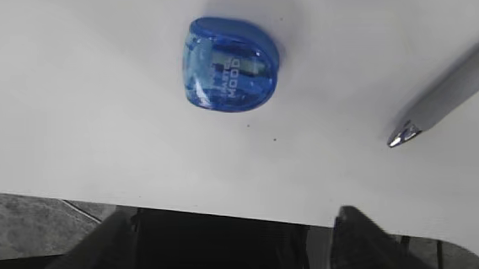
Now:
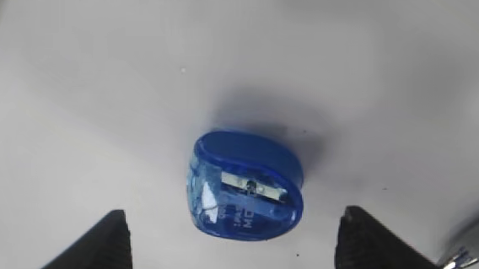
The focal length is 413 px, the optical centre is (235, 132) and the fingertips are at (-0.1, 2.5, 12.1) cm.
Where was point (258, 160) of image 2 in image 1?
[242, 36]
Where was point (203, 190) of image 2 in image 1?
[196, 63]
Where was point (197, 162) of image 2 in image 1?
[192, 38]
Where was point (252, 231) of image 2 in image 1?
[235, 102]
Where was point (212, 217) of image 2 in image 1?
[203, 89]
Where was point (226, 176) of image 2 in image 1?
[215, 52]
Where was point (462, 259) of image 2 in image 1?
[405, 133]
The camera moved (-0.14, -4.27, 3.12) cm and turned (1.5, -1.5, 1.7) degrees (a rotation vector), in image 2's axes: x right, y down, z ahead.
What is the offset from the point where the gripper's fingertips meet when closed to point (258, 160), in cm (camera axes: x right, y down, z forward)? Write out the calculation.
Match in image 1: (242, 36)
Lens distortion: small
Without the rotation = (242, 36) rotated by (-1.5, 1.5, -1.7) degrees = (250, 47)
Shift in y = 47 - 160 = -113 px
Pixels from centre = 47 - 132 = -85 px
Depth = (focal length × move down - pixels from centre × move ahead) / shift = (413 × (-4.27) - (-85) × 3.12) / (-113) = (-1763.51 - (-265.2)) / (-113) = -1498.31 / (-113) = 13.3 cm
Right of the camera = (x - centre x) × depth / focal length = (258 - 235) × 13.3 / 413 = 0.7 cm
Down from the camera = (y - centre y) × depth / focal length = (160 - 132) × 13.3 / 413 = 0.9 cm
From the fingertips = (right, down, depth) - fingertips = (0.7, 0.9, 13.3) - (-0.1, 2.5, 12.1) = (0.8, -1.6, 1.2) cm
If I closed now, would that point be between the fingertips? no
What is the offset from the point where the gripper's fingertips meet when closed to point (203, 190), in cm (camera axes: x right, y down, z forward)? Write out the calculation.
Match in image 1: (196, 63)
Lens distortion: small
Without the rotation = (196, 63) rotated by (-1.5, 1.5, -1.7) degrees = (205, 75)
Shift in y = 75 - 190 = -115 px
Pixels from centre = 75 - 132 = -57 px
Depth = (focal length × move down - pixels from centre × move ahead) / shift = (413 × (-4.27) - (-57) × 3.12) / (-115) = (-1763.51 - (-177.84)) / (-115) = -1585.67 / (-115) = 13.8 cm
Right of the camera = (x - centre x) × depth / focal length = (203 - 235) × 13.8 / 413 = -1.1 cm
Down from the camera = (y - centre y) × depth / focal length = (190 - 132) × 13.8 / 413 = 1.9 cm
From the fingertips = (right, down, depth) - fingertips = (-1.1, 1.9, 13.8) - (-0.1, 2.5, 12.1) = (-1.0, -0.6, 1.7) cm
If I closed now, would that point be between the fingertips? no
